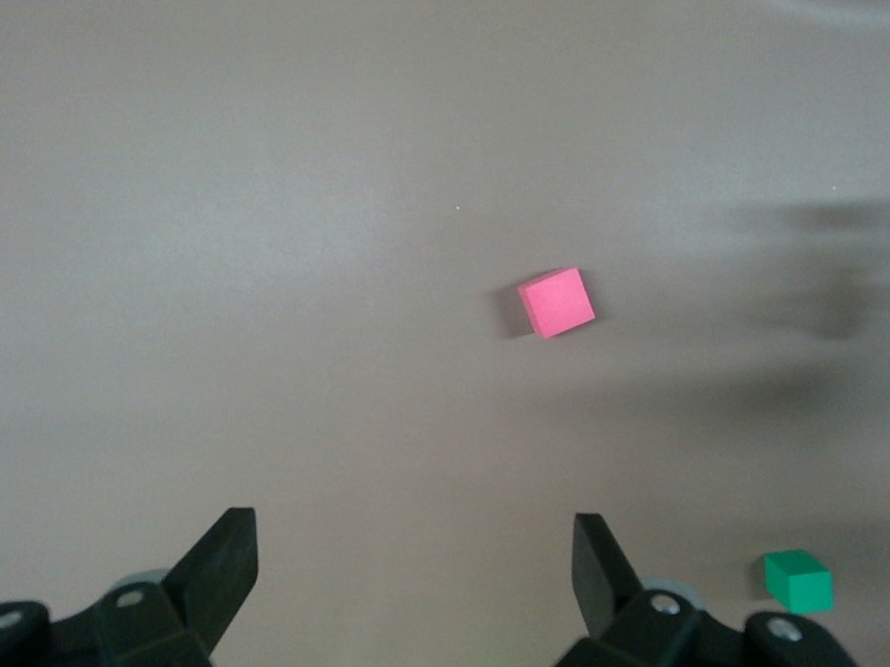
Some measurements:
- the red cube @ column 556, row 300 distance from fingertips (inches): 17.4
